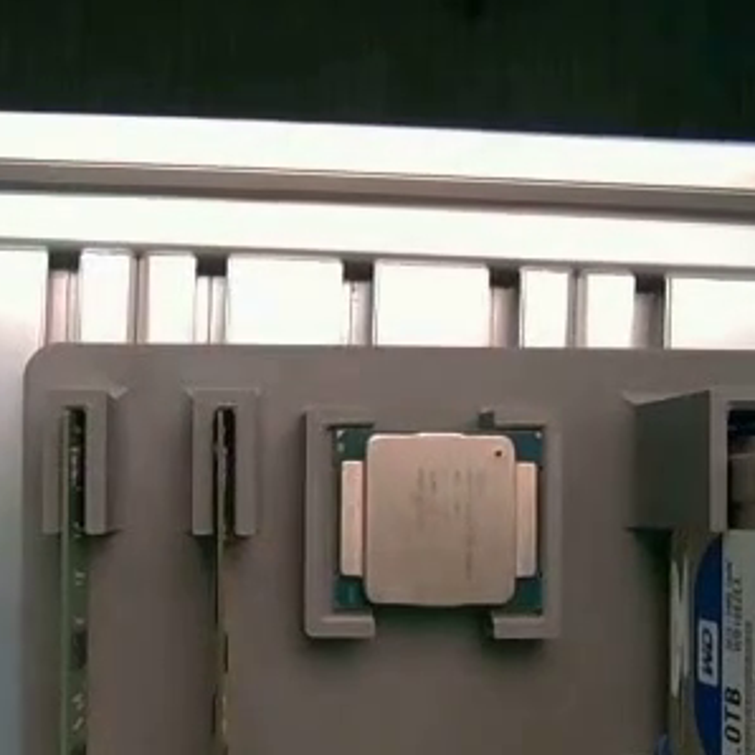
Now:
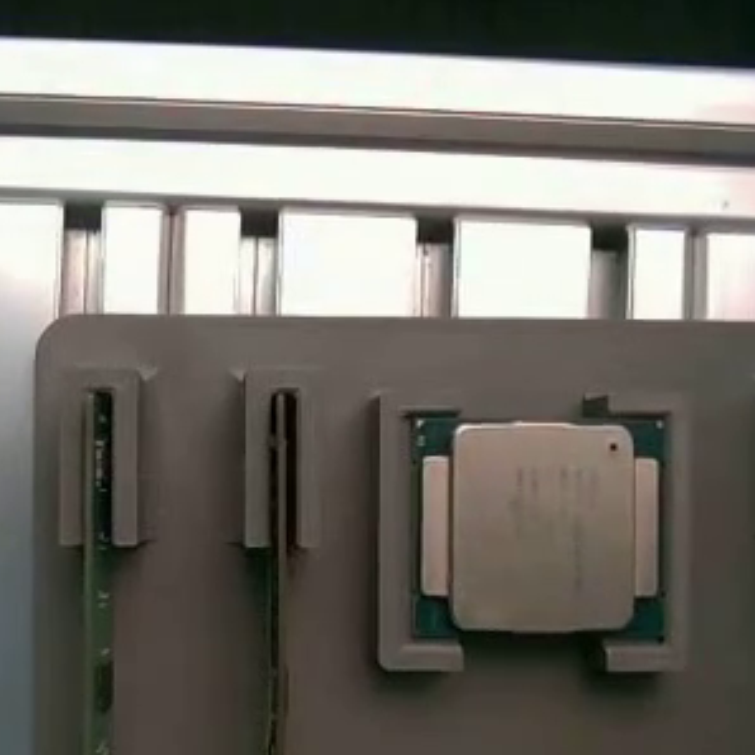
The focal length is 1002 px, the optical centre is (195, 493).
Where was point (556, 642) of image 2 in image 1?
[454, 614]
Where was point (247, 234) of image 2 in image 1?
[202, 275]
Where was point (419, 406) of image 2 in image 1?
[339, 419]
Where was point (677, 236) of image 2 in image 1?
[562, 277]
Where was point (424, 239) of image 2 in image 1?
[352, 278]
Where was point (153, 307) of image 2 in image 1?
[122, 337]
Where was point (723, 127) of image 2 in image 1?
[600, 185]
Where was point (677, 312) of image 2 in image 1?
[561, 341]
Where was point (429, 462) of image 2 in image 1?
[347, 465]
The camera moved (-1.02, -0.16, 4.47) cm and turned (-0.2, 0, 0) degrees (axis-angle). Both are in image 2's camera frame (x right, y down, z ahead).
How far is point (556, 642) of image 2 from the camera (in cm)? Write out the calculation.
In image 1: (454, 614)
Lens distortion: small
Without the rotation = (454, 614) rotated by (0.2, 0, 0) degrees = (454, 610)
Parallax in x = 454 - 556 = -102 px
Pixels from centre = 454 - 195 = 259 px
Depth = (focal length × move right - pixels from centre × move ahead) / parallax = (1002 × (-1.02) - 259 × 4.47) / (-102) = (-1022.04 - 1157.73) / (-102) = -2179.77 / (-102) = 21.4 cm
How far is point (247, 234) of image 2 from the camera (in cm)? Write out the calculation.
In image 1: (202, 275)
Lens distortion: small
Without the rotation = (202, 275) rotated by (0.2, 0, 0) degrees = (202, 271)
Parallax in x = 202 - 247 = -45 px
Pixels from centre = 202 - 195 = 7 px
Depth = (focal length × move right - pixels from centre × move ahead) / parallax = (1002 × (-1.02) - 7 × 4.47) / (-45) = (-1022.04 - 31.29) / (-45) = -1053.33 / (-45) = 23.4 cm
